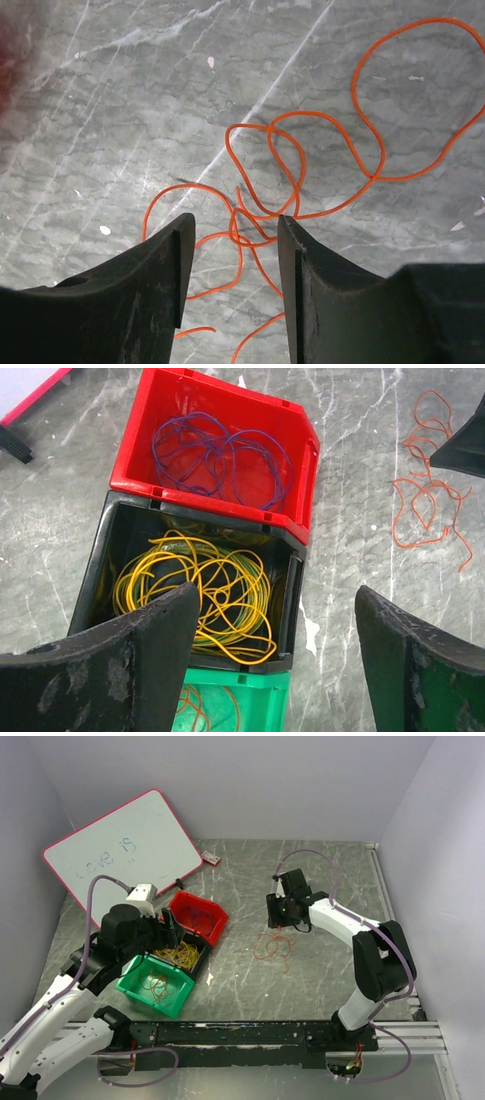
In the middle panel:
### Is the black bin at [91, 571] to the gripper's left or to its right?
left

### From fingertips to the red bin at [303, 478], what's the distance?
about 21.6 centimeters

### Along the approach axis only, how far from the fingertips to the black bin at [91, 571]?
about 5.2 centimeters

